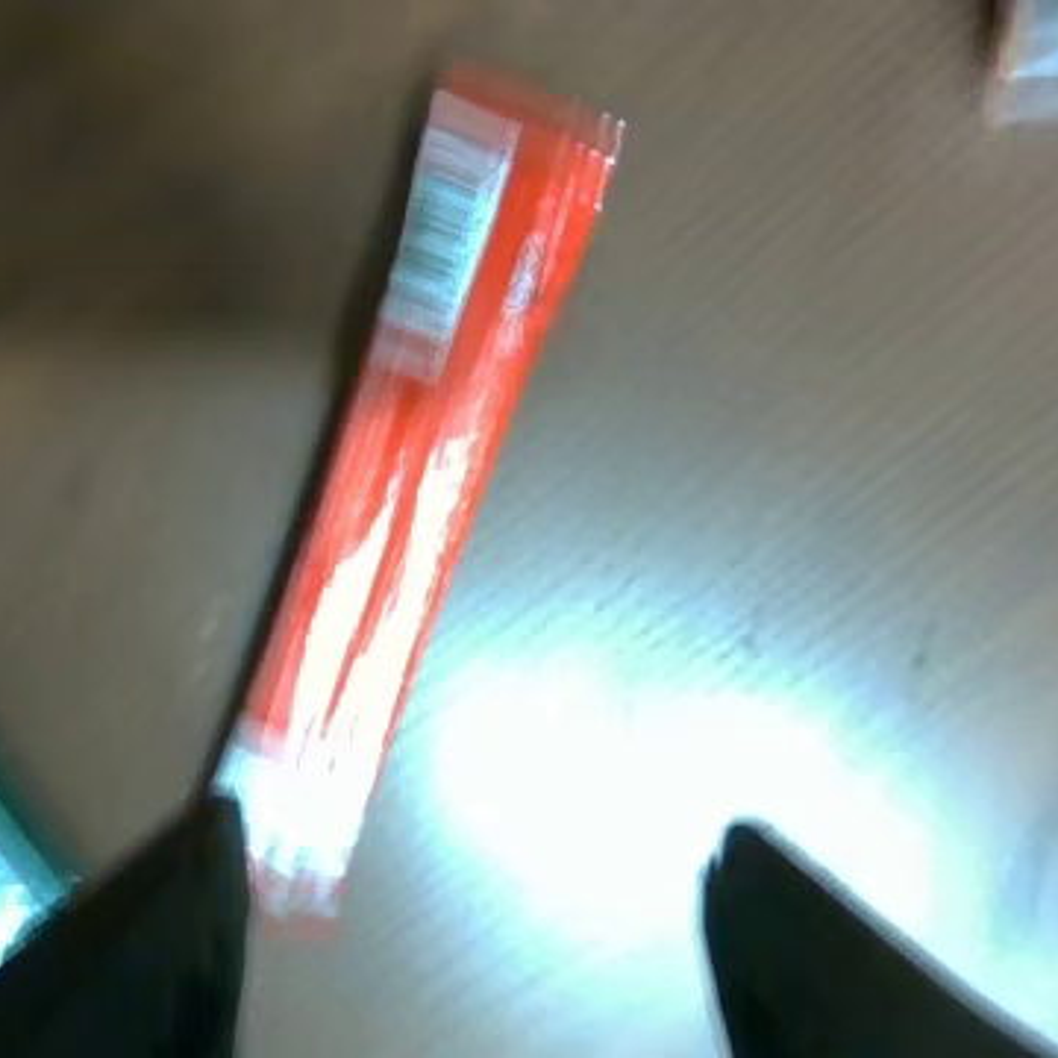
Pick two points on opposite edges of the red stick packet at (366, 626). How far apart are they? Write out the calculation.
Actual size ≈ 16.8 cm
Endpoints: (275, 915), (536, 92)
Size in pixels = √((536 − 275)² + (915 − 92)²) = 863 px
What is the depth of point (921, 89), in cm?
17.4
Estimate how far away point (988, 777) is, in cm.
20.9
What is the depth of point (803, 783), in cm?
20.4
